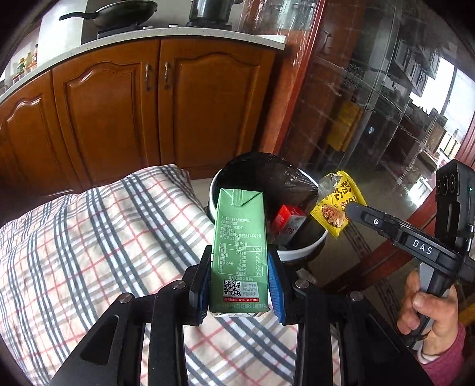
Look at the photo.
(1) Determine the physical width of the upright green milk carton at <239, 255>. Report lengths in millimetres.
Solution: 32 mm wide.
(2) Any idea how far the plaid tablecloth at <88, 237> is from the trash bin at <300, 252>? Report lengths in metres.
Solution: ~0.293 m
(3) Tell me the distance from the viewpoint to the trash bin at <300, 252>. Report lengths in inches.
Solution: 8.6 in.
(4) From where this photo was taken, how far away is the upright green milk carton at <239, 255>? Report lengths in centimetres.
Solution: The depth is 10.2 cm.
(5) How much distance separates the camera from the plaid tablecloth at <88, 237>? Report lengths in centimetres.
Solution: I'd estimate 19.2 cm.
